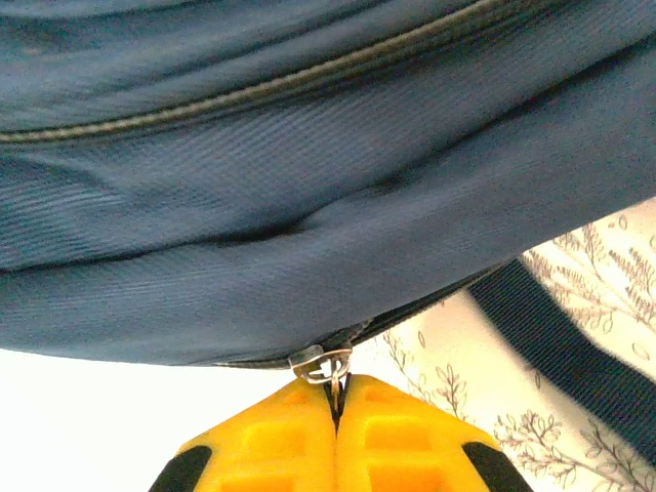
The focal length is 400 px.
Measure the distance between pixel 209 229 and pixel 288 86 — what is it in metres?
0.025

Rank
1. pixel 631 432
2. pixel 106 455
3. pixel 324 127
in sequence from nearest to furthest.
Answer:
pixel 324 127
pixel 631 432
pixel 106 455

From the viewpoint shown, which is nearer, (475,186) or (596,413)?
(475,186)

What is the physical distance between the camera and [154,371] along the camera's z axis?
164 mm

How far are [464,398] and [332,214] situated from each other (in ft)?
0.356

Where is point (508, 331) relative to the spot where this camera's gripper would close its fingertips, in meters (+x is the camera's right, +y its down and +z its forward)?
(0.062, -0.005, 0.049)

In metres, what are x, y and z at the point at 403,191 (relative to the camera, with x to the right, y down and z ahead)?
(0.012, -0.009, 0.064)

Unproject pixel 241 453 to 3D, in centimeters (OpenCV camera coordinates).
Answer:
(-1.4, 3.2, 6.2)

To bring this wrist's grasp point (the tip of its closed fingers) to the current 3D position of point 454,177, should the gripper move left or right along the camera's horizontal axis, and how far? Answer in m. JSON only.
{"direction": "right", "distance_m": 0.019}

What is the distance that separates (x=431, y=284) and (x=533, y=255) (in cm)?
9.2

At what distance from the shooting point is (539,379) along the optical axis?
0.454 ft

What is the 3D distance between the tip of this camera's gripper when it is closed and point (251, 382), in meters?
0.073

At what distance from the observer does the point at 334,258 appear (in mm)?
64

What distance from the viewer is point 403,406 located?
7.5 centimetres

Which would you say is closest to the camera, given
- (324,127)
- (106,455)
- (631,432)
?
(324,127)

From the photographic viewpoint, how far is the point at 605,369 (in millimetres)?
133

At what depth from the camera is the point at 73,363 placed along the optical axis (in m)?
0.172

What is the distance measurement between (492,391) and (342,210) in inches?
4.33

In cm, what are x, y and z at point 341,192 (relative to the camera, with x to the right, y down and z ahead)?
(0.2, -0.8, 6.3)

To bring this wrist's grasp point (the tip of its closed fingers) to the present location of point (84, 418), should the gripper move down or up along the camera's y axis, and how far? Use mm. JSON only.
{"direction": "down", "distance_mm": 37}

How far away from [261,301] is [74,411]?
0.154 metres

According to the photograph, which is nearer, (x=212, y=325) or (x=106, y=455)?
(x=212, y=325)

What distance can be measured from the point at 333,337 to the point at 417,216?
0.100 feet

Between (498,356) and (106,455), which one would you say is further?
(106,455)

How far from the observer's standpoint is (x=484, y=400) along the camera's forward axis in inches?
5.53

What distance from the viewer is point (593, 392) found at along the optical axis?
0.133 meters

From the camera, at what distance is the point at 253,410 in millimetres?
75
